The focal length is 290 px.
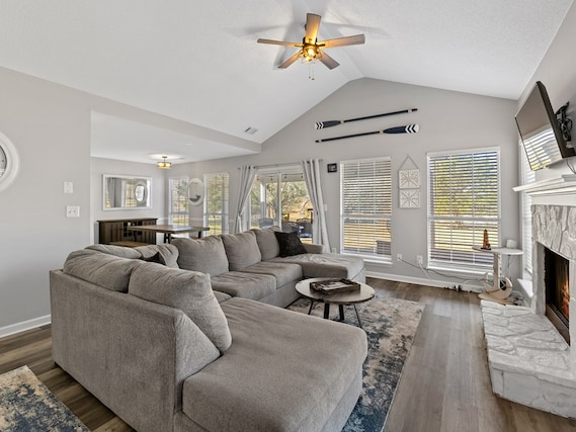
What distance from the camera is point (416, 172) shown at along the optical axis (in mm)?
4781

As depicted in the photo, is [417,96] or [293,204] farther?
[293,204]

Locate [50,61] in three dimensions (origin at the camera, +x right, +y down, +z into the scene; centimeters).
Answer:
(-235, -152, 279)

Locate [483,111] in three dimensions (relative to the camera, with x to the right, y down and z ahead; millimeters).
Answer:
(2732, -1464, 4266)

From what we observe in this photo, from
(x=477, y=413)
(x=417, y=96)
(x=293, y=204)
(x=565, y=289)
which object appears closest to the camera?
(x=477, y=413)

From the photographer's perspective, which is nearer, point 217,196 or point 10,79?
point 10,79

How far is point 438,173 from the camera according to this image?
467 centimetres

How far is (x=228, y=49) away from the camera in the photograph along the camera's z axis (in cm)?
350

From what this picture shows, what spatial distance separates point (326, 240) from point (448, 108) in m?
2.86

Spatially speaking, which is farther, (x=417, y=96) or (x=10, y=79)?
(x=417, y=96)

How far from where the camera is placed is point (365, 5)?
2818mm

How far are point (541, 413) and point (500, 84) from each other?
3457 mm

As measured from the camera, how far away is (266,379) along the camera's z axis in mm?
1298

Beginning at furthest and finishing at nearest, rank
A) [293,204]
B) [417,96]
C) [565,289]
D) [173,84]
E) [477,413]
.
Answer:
[293,204], [417,96], [173,84], [565,289], [477,413]

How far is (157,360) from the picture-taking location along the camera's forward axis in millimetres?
1366

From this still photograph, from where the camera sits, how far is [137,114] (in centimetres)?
394

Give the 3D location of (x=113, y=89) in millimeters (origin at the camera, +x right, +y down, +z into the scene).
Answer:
(-2112, -1528, 3467)

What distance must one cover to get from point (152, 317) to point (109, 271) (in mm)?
611

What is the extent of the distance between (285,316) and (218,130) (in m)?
4.15

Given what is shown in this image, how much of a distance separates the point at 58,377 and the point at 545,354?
3.44 metres

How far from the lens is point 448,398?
1.98 metres

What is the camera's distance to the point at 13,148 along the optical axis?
2724 millimetres

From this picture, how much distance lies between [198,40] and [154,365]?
327cm
